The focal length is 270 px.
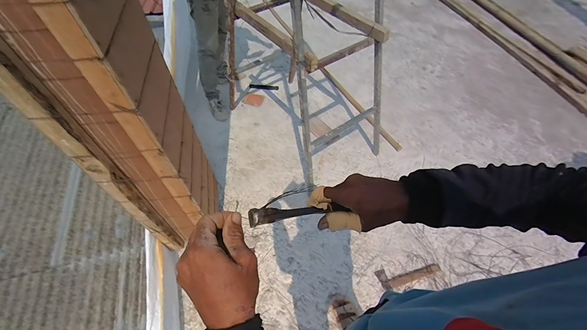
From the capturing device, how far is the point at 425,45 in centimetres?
247.1

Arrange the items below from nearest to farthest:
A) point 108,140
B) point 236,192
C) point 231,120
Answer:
point 108,140
point 236,192
point 231,120

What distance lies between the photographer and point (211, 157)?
1.803 meters

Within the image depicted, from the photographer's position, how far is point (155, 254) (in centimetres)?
125.4

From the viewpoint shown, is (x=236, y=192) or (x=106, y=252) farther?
(x=106, y=252)

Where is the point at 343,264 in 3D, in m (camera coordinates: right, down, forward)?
(0.253, 0.510, 1.360)

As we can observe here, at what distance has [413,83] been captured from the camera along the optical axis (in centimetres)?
219.9

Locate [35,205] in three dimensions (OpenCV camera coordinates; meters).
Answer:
(-2.072, 0.322, 2.136)

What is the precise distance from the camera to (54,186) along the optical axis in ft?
7.297

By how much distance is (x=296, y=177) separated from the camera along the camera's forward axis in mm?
1673

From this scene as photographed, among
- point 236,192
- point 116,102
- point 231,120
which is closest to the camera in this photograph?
point 116,102

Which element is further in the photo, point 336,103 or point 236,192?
point 336,103

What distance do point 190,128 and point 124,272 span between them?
130.9 cm

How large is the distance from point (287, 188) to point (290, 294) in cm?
59.6

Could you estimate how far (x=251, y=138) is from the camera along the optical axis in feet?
6.033

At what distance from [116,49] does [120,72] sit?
0.059 meters

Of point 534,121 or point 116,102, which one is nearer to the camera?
point 116,102

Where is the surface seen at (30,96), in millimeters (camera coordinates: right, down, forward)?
(-630, -165, 637)

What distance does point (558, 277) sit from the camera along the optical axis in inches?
9.72

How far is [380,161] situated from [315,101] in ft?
2.362

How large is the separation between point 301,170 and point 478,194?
1.362 metres

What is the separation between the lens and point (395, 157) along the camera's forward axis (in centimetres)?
173.1

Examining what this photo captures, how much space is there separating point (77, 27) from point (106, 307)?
6.142 feet
